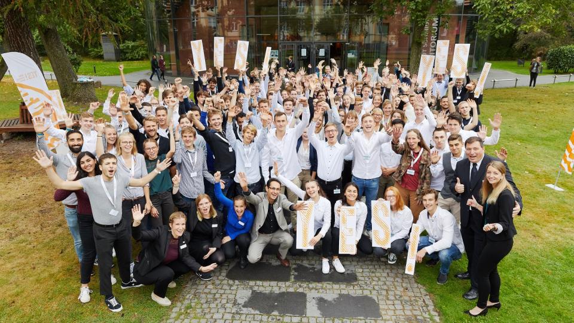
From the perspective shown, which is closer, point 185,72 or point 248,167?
point 248,167

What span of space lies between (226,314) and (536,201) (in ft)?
23.0

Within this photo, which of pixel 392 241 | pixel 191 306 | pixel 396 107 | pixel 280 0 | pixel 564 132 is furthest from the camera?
pixel 280 0

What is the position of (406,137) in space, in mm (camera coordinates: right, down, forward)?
(1923, -390, 5840)

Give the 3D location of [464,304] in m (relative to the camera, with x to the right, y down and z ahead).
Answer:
(2.37, 1.90, 4.82)

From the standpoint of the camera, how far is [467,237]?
16.2 feet

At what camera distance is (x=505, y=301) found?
4852 millimetres

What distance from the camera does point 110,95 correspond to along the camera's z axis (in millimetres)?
7332

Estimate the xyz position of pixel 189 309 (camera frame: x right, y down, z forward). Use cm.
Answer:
(-129, 196, 480)

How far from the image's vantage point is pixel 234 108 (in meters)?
6.79

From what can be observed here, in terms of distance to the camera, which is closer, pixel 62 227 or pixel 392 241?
pixel 392 241

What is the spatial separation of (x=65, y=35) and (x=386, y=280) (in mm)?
25744

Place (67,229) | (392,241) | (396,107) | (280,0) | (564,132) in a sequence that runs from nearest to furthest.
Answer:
(392,241) → (67,229) → (396,107) → (564,132) → (280,0)

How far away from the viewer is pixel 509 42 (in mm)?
45531

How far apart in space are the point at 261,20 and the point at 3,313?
74.2 ft

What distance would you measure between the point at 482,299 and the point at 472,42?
83.9 ft

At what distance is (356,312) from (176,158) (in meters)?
3.49

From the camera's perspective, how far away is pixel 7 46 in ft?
44.1

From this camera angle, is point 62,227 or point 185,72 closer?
point 62,227

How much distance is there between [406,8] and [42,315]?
22.9m

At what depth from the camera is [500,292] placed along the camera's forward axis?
5.04m

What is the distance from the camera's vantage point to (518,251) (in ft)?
19.9

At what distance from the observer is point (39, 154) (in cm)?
409
